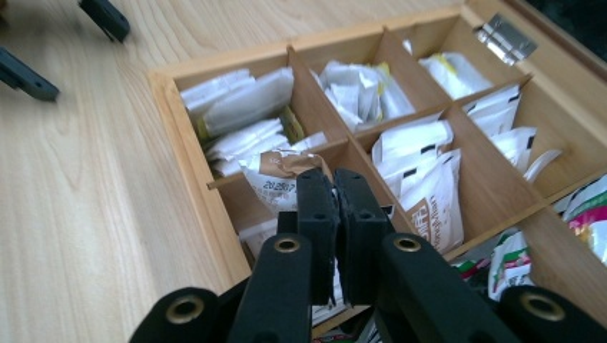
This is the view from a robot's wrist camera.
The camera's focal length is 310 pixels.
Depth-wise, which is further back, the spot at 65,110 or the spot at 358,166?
The spot at 65,110
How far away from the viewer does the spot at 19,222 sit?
18.7 centimetres
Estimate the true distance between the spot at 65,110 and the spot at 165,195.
10.9 centimetres
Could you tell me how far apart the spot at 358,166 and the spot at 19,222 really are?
20.4 centimetres
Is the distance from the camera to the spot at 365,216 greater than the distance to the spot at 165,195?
Nope
